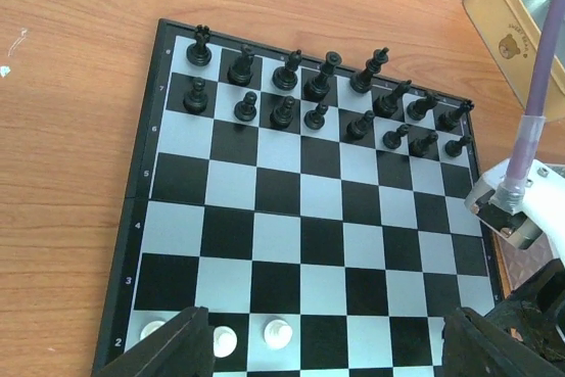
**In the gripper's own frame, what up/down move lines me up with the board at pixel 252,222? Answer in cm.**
Go 6cm down.

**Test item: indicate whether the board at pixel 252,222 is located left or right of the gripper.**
That's left.

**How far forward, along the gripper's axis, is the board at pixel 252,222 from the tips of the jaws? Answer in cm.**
15cm from the fingertips.

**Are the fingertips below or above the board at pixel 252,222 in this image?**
In the image, the fingertips are below the board at pixel 252,222.

